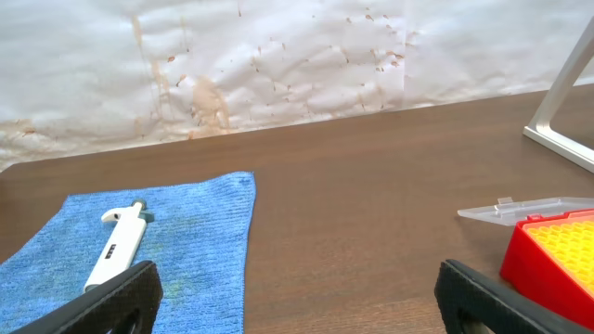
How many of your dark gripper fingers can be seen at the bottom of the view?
Two of my gripper fingers are visible.

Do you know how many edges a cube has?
Twelve edges.

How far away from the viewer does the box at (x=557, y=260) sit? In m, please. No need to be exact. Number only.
0.21

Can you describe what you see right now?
I see a brown table with a white pipette lying on a blue cloth, a red box with a yellow inside and a clear lid on the right, and a stained white sheet behind.

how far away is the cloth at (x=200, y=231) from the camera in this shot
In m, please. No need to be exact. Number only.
0.37

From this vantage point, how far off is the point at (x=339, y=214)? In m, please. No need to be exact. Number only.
0.37

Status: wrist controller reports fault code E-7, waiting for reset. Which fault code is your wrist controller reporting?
Fault code E-7.

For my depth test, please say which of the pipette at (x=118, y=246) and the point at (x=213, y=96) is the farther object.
point at (x=213, y=96)

